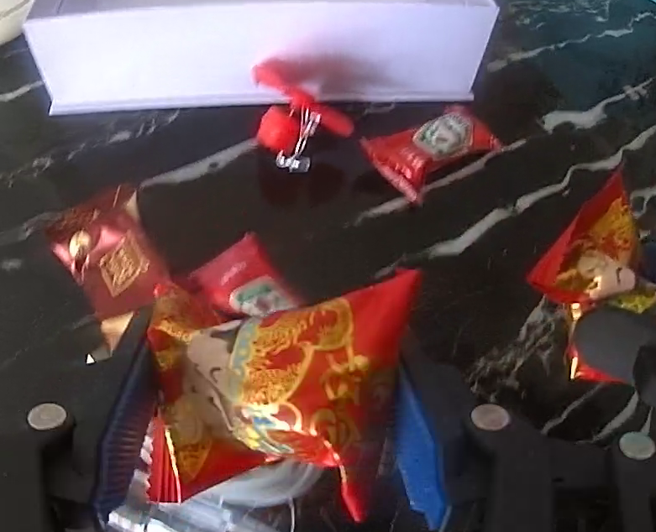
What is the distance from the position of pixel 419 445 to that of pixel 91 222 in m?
0.16

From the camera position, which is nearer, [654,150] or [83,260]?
[83,260]

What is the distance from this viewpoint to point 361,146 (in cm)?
21.6

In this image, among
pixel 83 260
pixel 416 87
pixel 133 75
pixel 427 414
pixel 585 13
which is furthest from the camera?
pixel 585 13

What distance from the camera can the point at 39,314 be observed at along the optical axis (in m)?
0.18

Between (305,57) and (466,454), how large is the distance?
192 millimetres

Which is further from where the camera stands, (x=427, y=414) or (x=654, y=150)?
(x=654, y=150)

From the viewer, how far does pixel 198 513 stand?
144mm

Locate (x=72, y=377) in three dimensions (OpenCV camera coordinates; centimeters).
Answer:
(-9.3, 4.5, 17.4)

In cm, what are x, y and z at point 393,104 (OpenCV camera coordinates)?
(3.4, -8.0, 24.7)

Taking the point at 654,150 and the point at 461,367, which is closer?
the point at 461,367

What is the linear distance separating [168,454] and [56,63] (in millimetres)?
188

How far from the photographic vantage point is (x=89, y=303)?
18.7 cm

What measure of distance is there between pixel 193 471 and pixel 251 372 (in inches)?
1.03

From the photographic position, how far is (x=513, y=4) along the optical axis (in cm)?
30.2

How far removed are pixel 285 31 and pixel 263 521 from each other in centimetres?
19.2

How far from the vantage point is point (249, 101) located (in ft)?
0.78

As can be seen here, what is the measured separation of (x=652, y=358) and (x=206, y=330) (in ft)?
0.33

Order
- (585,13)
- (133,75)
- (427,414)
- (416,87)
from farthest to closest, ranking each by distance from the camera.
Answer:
1. (585,13)
2. (416,87)
3. (133,75)
4. (427,414)

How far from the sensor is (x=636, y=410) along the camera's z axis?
0.611 feet

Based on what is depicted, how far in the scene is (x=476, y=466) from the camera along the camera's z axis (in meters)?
0.07

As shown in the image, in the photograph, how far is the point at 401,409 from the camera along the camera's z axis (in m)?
0.09

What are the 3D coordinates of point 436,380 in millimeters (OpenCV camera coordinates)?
(19, 21, 90)
